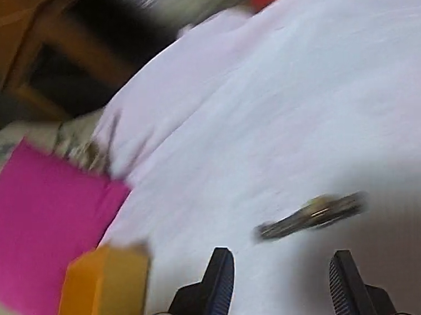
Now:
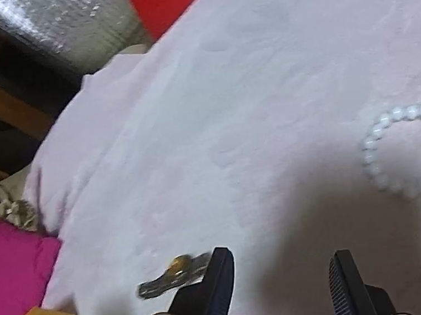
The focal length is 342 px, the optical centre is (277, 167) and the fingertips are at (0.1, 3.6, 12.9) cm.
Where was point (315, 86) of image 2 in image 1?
out of view
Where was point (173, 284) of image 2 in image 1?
[307, 224]
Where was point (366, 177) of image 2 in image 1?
out of view
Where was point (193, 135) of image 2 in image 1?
[328, 88]
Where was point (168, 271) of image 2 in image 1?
[299, 211]
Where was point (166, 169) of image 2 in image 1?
[296, 117]
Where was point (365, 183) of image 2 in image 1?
out of view
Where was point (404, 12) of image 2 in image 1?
out of view
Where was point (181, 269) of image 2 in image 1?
[319, 210]
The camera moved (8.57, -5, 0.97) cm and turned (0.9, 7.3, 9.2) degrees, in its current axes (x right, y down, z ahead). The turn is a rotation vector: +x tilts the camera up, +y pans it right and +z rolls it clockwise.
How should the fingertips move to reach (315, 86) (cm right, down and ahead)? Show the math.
Match in image 1: out of view, so can't triangulate
Estimated depth ≈ 26.5 cm
Right of the camera ≈ 3.0 cm
Down from the camera ≈ -6.5 cm
Offset = (right, down, depth) - fingertips = (3.0, -6.5, 26.5) - (0.1, 3.6, 12.9) = (2.9, -10.1, 13.6) cm
Is that point where the fingertips would close? no
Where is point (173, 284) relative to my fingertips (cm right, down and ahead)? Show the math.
Match in image 1: (307, 224)
Lens distortion: too large to triangulate
Estimated depth ≈ 27.4 cm
Right of the camera ≈ -9.0 cm
Down from the camera ≈ 10.1 cm
Offset = (right, down, depth) - fingertips = (-9.0, 10.1, 27.4) - (0.1, 3.6, 12.9) = (-9.1, 6.5, 14.5) cm
Is that point where the fingertips would close? no
